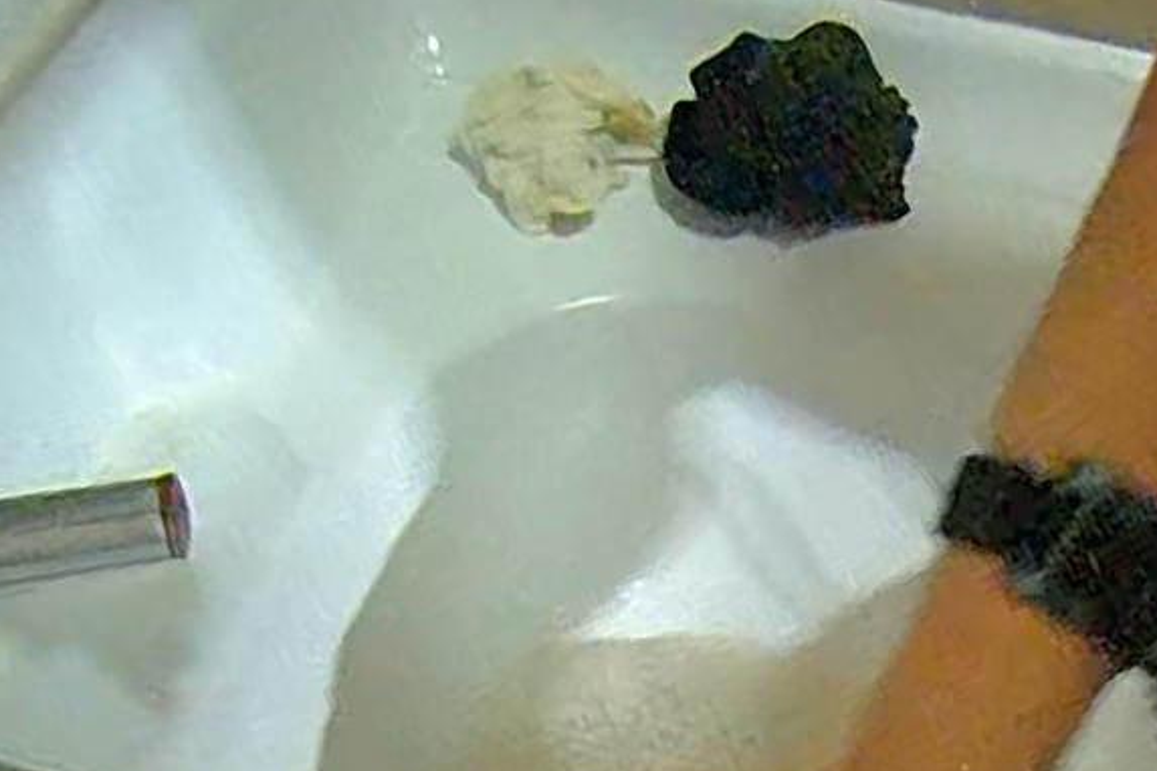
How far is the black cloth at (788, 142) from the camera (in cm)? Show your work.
Edges: (664, 130), (918, 130)
True size ≈ 10.0 cm
Size in pixels = 918 - 664 = 254 px
Focal length ≈ 1360 px
Depth = focal length × true size / size in pixels = 1360 × 10.0 / 254 = 53.5 cm
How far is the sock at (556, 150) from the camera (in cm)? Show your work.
Edges: (501, 216), (633, 93)
True size ≈ 6.9 cm
Size in pixels = √((633 - 501)² + (216 - 93)²) = 180 px
Depth = focal length × true size / size in pixels = 1360 × 6.9 / 180 = 52.1 cm
